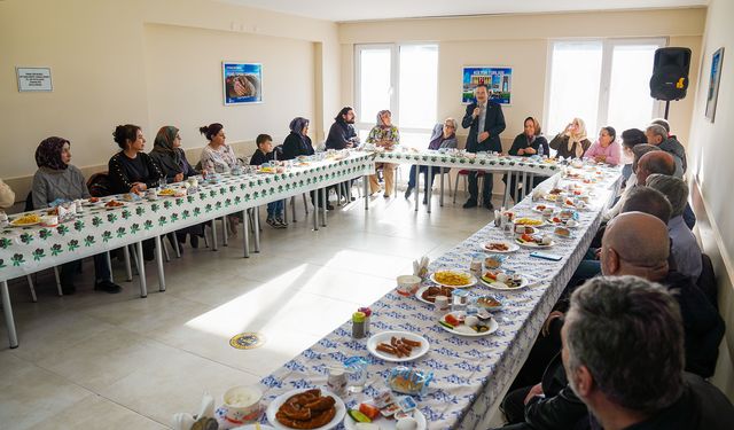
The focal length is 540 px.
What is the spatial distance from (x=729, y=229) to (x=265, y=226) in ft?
16.1

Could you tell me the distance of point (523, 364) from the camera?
241cm

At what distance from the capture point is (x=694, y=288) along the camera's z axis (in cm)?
208

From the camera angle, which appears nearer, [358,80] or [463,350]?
[463,350]

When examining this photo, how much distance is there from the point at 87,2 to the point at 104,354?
11.5 ft

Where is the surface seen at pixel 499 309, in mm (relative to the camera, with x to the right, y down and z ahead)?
(577, 410, 2354)

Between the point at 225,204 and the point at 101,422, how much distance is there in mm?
2372

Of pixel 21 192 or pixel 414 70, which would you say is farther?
pixel 414 70

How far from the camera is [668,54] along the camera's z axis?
5.93m

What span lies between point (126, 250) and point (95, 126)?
1544mm

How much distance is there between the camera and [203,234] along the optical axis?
18.7ft

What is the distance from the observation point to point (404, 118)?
8.88m

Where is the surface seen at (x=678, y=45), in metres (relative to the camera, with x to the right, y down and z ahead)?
(3.98, -2.17, 6.90)

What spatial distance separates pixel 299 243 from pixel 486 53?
423 centimetres

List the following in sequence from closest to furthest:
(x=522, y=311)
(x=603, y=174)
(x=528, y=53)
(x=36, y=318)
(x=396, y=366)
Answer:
(x=396, y=366) → (x=522, y=311) → (x=36, y=318) → (x=603, y=174) → (x=528, y=53)

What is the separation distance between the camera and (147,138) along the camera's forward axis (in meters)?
5.83

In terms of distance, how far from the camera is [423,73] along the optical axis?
8.57m

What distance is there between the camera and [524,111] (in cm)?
786

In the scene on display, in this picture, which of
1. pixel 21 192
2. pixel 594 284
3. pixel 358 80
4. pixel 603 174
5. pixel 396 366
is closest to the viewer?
pixel 594 284

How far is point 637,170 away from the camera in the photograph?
12.8 ft

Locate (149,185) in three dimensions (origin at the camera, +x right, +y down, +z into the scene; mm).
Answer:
(-1980, -272, 4922)

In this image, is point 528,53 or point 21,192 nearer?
point 21,192

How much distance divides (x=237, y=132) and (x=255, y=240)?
2392 mm
